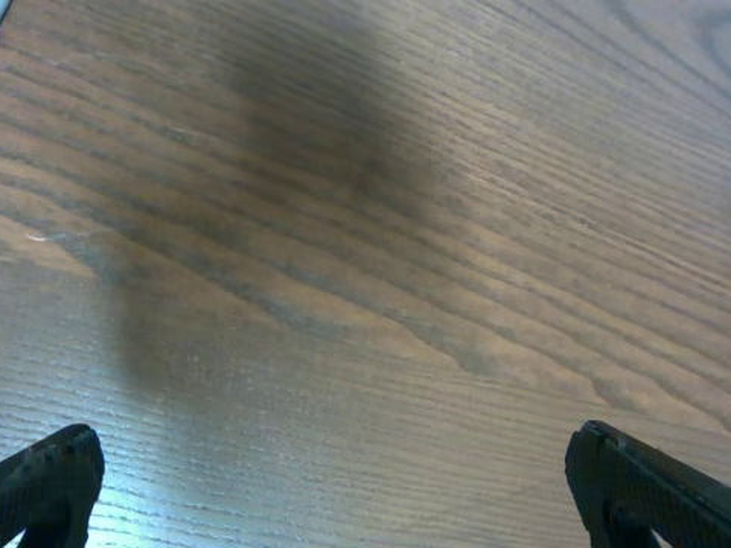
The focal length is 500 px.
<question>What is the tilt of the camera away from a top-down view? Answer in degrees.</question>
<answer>Roughly 22°</answer>
